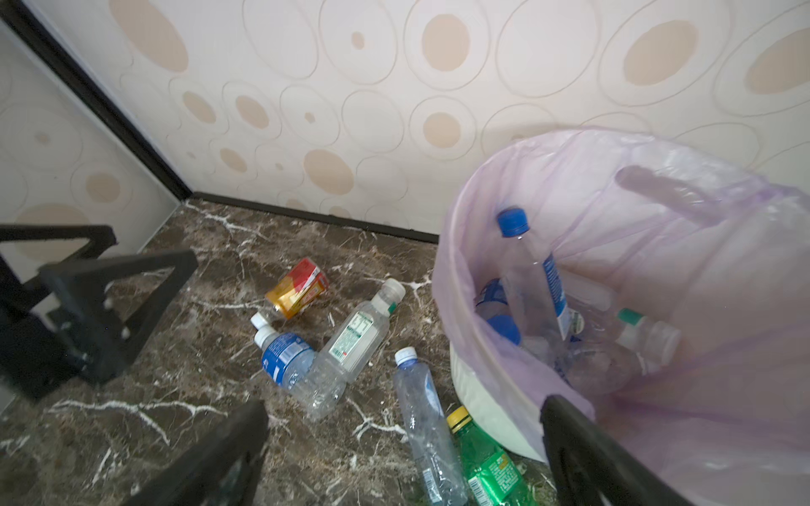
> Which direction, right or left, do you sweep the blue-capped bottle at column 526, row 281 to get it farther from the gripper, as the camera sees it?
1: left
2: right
2
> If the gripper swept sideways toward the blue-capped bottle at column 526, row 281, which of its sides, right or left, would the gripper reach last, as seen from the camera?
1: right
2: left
1
